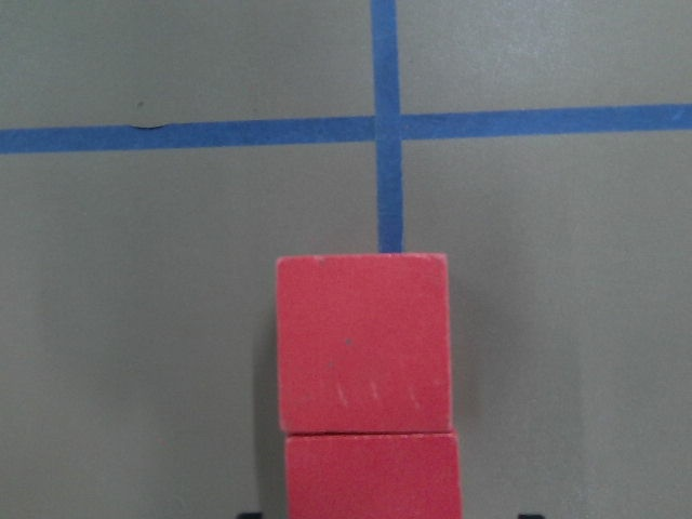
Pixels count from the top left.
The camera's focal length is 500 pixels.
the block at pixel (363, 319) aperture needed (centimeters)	5
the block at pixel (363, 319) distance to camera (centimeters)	15
